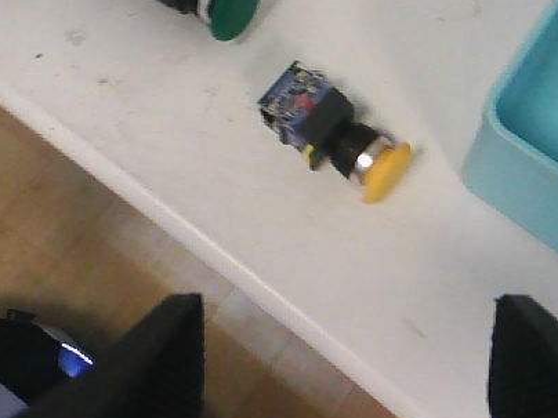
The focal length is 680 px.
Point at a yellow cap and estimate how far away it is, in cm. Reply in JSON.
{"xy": [388, 167], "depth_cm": 33.7}
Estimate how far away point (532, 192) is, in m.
0.31
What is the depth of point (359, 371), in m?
0.34
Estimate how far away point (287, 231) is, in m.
0.36
